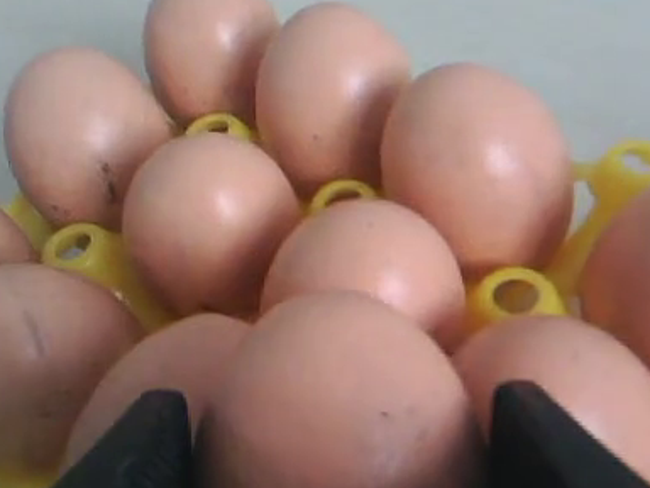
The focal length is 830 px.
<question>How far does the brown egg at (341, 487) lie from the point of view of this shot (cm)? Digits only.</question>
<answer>10.0</answer>
